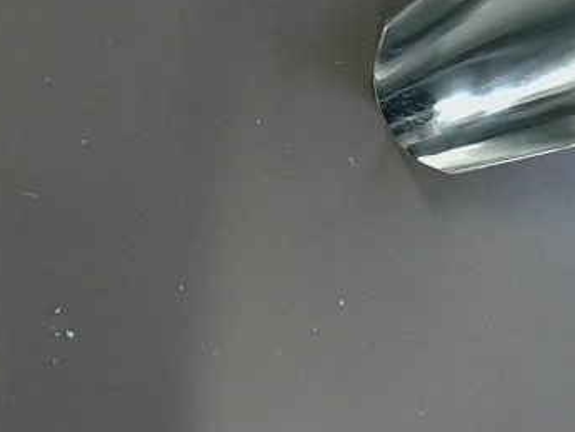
**Question:** Does the point at (557, 209) fall at a range of less than 200 mm from the camera?
**Answer:** No.

**Question:** I want to know how far the point at (189, 381) is from the point at (424, 129). (Unit: mm) A rough figure will do.
**Answer:** About 149 mm.

**Question:** Can you estimate how far the point at (239, 377) is from the point at (402, 49) (mm)? A rough figure will do.
**Answer:** About 157 mm.

